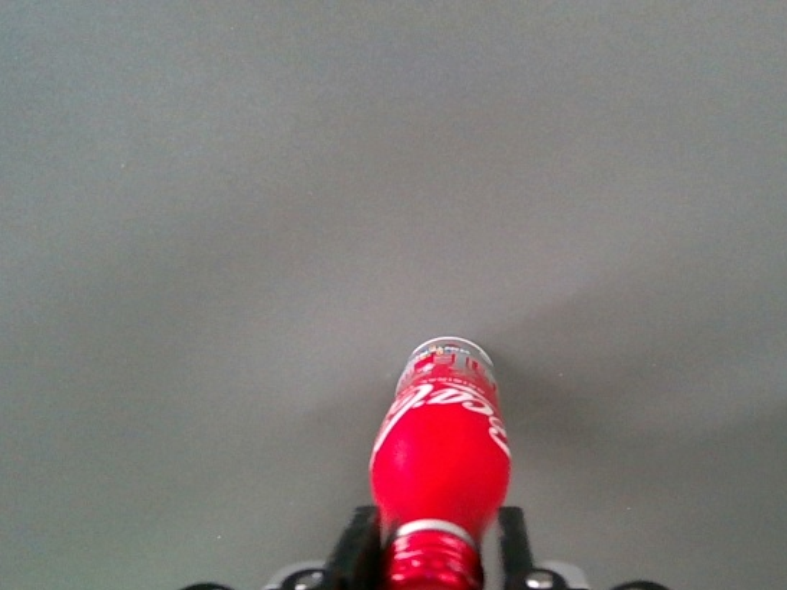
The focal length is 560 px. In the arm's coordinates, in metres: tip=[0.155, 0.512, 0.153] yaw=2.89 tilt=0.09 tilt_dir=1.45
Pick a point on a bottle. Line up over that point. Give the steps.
Bottle: pixel (439, 456)
Going straight down, the gripper lands at: (432, 536)
Gap right in the image ≈ 0.001 m
Gap up in the image ≈ 0.016 m
Image right, in the arm's axes = (cos(yaw), sin(yaw)) = (cos(2.89), sin(2.89)) = (-0.969, 0.249)
Image up, in the arm's axes = (-sin(yaw), cos(yaw)) = (-0.249, -0.969)
Move = gap right × image right + gap up × image up = 0.001 × (-0.969, 0.249) + 0.016 × (-0.249, -0.969) = (-0.005, -0.015) m
Target = tip + move = (0.155, 0.512) + (-0.005, -0.015) = (0.150, 0.497) m
Distance to move = √((-0.005)² + (-0.015)²) = 0.016 m
Already lined up (within 0.02 m)? 0.016 < 0.02, so yes
